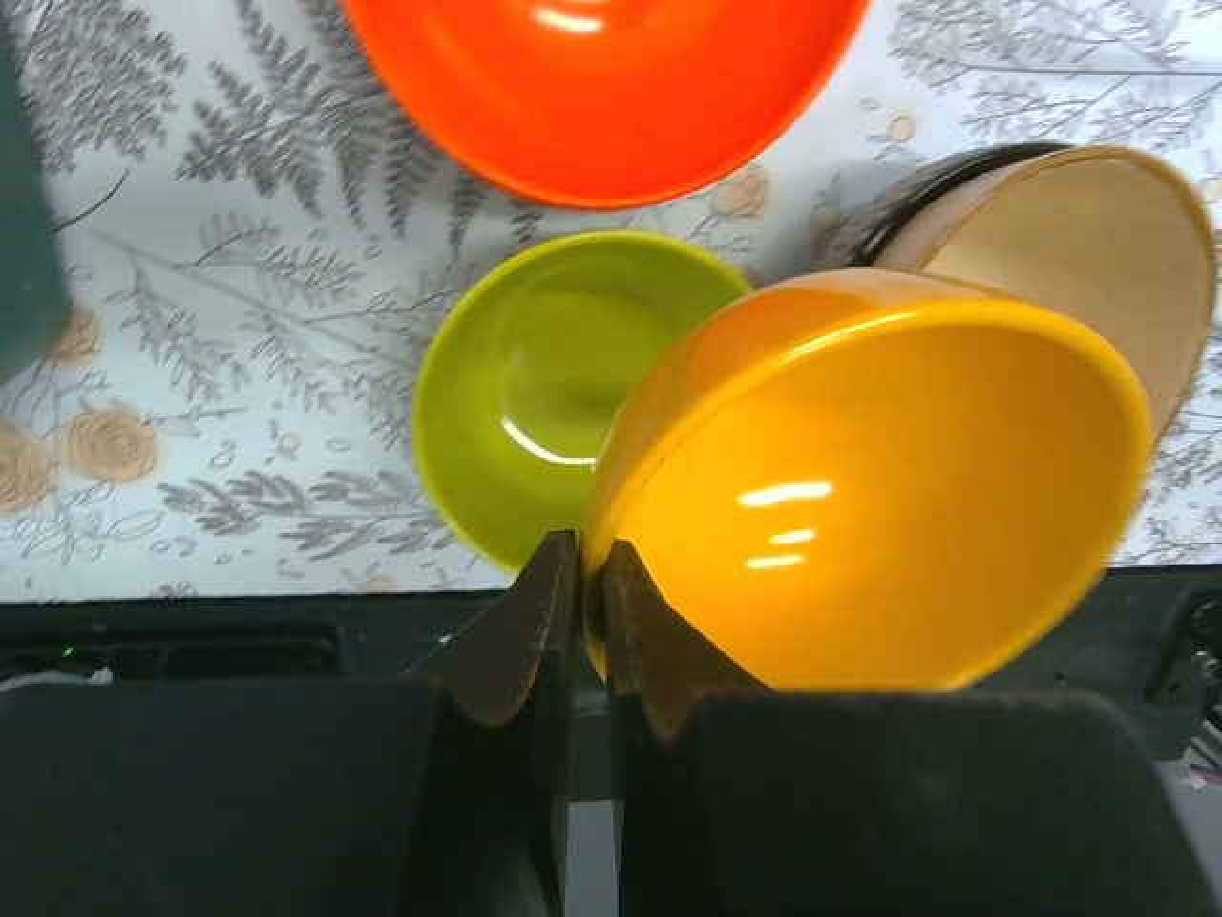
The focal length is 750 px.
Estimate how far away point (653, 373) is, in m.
0.14
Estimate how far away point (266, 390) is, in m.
0.25
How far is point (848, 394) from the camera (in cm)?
17.1
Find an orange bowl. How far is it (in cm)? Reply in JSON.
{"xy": [583, 104], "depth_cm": 17.7}
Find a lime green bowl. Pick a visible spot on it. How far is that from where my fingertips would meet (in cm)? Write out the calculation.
Where the fingertips would meet: pixel (589, 556), depth ≈ 14.9 cm
Lime green bowl: pixel (531, 367), depth ≈ 25.4 cm
Forward = object depth - fingertip depth = 25.4 - 14.9 = 10.5 cm
Right of the fingertips ≈ -2.0 cm
Down from the fingertips ≈ -5.1 cm
Distance = sqrt(forward^2 + right^2 + down^2) = sqrt(10.5^2 + (-2.0)^2 + (-5.1)^2) = 11.8 cm
